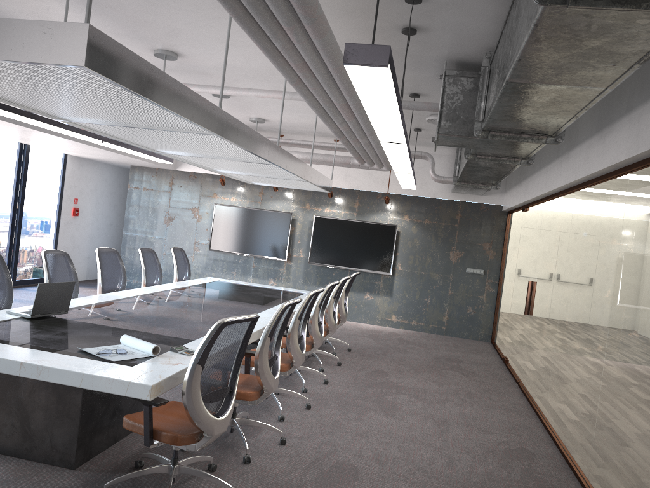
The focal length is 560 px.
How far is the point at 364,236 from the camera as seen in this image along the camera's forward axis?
35.1 feet

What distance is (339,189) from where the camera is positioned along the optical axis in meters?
10.9

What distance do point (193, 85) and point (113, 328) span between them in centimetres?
334

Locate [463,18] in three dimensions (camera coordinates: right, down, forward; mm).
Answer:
(1005, -1642, 4097)

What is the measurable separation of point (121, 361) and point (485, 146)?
12.3 feet

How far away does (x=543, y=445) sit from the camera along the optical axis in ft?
16.7

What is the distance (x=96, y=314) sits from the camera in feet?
15.7

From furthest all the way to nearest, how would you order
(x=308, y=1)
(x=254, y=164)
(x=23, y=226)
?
(x=23, y=226) > (x=254, y=164) > (x=308, y=1)

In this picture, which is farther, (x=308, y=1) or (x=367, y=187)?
(x=367, y=187)

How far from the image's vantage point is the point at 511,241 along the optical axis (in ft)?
31.7

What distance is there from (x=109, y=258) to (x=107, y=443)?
128 inches

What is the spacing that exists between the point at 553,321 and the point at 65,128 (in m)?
5.77

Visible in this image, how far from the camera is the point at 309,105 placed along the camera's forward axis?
508cm

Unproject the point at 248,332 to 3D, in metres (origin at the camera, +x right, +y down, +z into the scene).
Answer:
(-0.46, 0.53, 3.42)

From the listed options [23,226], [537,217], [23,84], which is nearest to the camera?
[23,84]

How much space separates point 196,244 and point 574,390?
8226 mm

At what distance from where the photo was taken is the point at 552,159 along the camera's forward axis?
642 cm

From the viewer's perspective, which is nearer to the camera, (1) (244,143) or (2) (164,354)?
(2) (164,354)

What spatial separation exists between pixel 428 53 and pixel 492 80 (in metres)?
0.91

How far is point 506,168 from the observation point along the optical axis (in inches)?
261

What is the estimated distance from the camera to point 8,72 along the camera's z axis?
2936 millimetres

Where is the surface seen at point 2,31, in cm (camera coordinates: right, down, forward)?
(-148, -98, 259)

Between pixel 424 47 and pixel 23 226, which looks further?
pixel 23 226
